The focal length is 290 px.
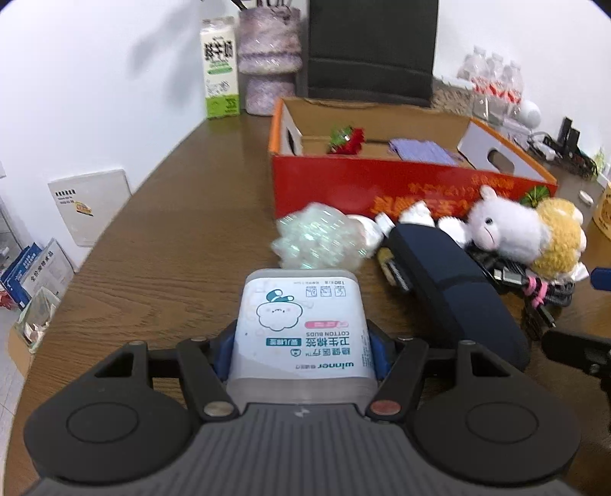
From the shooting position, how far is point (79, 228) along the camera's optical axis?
0.90m

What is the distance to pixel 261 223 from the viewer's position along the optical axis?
0.895ft

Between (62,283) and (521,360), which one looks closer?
(521,360)

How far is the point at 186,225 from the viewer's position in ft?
0.89

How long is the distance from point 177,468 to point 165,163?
43.8cm

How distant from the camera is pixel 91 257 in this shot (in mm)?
234

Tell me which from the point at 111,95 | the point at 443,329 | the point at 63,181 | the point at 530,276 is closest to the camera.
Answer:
the point at 443,329

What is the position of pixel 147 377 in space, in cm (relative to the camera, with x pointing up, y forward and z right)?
(-3.6, 7.0, -4.6)

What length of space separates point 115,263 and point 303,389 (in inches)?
8.91

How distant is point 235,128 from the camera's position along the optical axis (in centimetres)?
49.4

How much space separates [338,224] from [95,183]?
964 mm

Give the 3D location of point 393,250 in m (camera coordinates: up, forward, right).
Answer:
(0.003, 0.202, 0.066)

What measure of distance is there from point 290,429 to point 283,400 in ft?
0.15

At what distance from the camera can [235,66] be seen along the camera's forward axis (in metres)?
0.49

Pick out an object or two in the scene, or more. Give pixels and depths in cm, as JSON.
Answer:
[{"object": "table", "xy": [172, 248], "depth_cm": 24.5}]

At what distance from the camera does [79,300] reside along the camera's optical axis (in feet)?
0.64

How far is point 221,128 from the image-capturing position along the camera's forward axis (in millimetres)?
502

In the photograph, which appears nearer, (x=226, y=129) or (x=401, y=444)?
(x=401, y=444)
